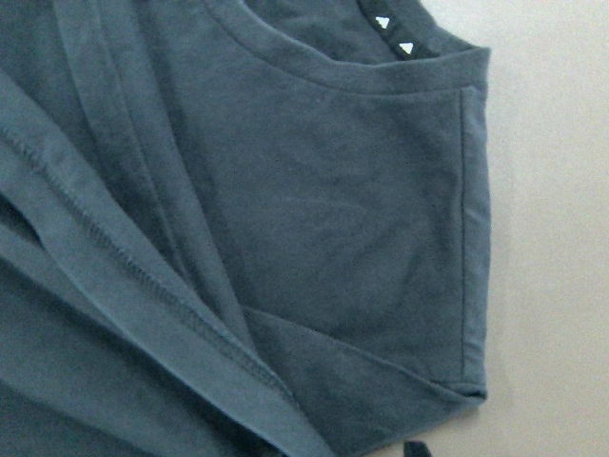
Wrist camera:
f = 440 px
Distance of the spot at column 225, row 351 from the lens? Tell me briefly.
Answer:
16.9 centimeters, roughly.
As seen in the photo, which lies farther from the camera: the spot at column 573, row 57 or the spot at column 109, row 415? Tell me briefly.
Answer:
Looks like the spot at column 573, row 57.
I'm wondering how far the spot at column 573, row 57 is from the spot at column 410, row 395. Tell me briefly.
Answer:
Roughly 17.3 centimeters in a straight line.
For this image, determine the depth of the spot at column 252, row 253. Tell me briefly.
Answer:
Around 19.3 centimeters.
In this photo, does the spot at column 206, row 118 lie less than 9 centimeters from the point the shot was taken from?
Answer:
no
Find the distance between the spot at column 206, row 118 and the spot at column 252, row 253. Tell me briefly.
Answer:
Looks like 6.7 centimeters.
does the spot at column 410, row 395 exceed 10 centimeters in distance from the camera
Answer:
yes
So how far away from us is the spot at column 19, row 219 in this picture? Tell me briefly.
Answer:
It's about 18.0 centimeters away.
